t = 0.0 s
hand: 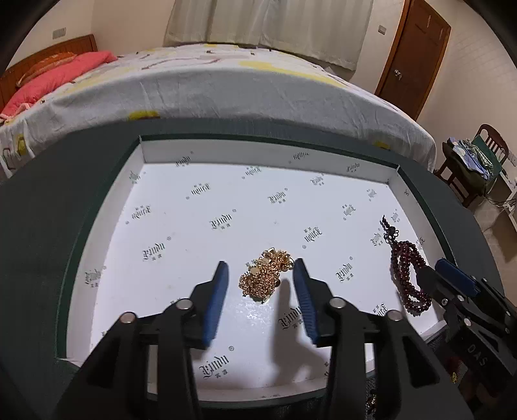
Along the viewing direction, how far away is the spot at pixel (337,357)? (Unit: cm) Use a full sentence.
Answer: The spot at pixel (337,357) appears at a camera distance of 4.9 centimetres.
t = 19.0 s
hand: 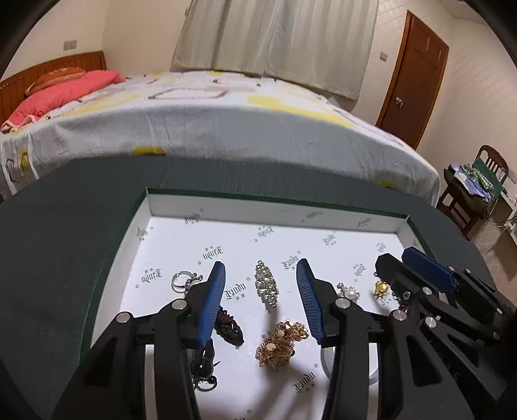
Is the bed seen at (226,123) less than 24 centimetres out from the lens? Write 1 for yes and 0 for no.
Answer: 0
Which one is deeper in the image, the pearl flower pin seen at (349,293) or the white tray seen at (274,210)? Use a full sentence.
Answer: Between the white tray seen at (274,210) and the pearl flower pin seen at (349,293), the object deeper in the scene is the white tray.
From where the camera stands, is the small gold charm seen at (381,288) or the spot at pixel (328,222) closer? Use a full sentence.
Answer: Between the small gold charm seen at (381,288) and the spot at pixel (328,222), the one that comes first in depth is the small gold charm seen at (381,288).
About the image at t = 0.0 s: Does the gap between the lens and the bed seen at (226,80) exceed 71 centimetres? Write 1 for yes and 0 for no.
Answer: 0
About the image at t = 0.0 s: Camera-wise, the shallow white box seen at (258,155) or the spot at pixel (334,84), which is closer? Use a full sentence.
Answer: Comparing the shallow white box seen at (258,155) and the spot at pixel (334,84), the smaller distance from the camera belongs to the shallow white box seen at (258,155).
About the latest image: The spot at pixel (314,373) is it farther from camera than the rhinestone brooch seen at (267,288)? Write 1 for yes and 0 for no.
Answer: 0
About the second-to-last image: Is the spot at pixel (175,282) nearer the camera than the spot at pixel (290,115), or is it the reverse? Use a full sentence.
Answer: Comparing the spot at pixel (175,282) and the spot at pixel (290,115), the smaller distance from the camera belongs to the spot at pixel (175,282).
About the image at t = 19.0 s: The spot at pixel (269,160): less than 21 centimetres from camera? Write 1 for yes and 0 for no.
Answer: 0
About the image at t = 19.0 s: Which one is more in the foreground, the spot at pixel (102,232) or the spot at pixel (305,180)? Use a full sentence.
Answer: Between the spot at pixel (102,232) and the spot at pixel (305,180), the lens is nearest to the spot at pixel (102,232).
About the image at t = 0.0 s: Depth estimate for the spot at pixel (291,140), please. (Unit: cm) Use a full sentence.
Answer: Measured from the camera, the spot at pixel (291,140) is 19.7 centimetres away.
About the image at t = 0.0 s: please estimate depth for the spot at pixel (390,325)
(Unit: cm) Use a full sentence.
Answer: Along the camera's viewing axis, the spot at pixel (390,325) is 5.8 centimetres out.
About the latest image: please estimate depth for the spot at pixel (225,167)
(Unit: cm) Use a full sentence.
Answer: The spot at pixel (225,167) has a depth from the camera of 32.4 centimetres.
